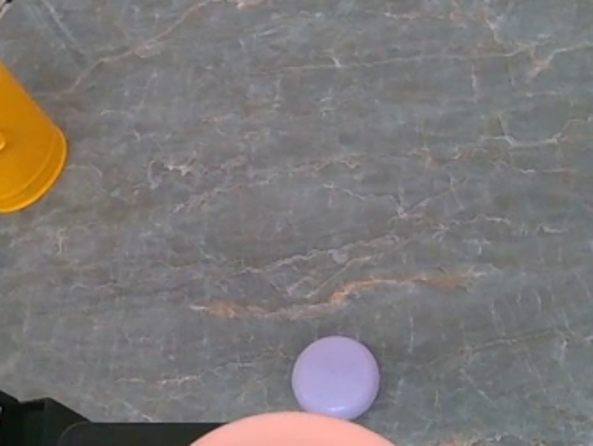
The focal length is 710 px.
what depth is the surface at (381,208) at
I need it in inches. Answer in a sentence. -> The depth of the surface at (381,208) is 18.4 inches.
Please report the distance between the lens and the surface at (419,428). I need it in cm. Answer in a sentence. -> The camera sees the surface at (419,428) at a depth of 38.6 centimeters.
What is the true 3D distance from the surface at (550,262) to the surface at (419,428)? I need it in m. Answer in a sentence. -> distance from the surface at (550,262) to the surface at (419,428) is roughly 0.121 meters
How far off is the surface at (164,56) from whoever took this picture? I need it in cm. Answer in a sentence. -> Looking through the camera, the surface at (164,56) is about 60.0 centimeters away.
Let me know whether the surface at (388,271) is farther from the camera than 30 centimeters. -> Yes.
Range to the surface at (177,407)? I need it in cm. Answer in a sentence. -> The camera sees the surface at (177,407) at a depth of 42.8 centimeters.
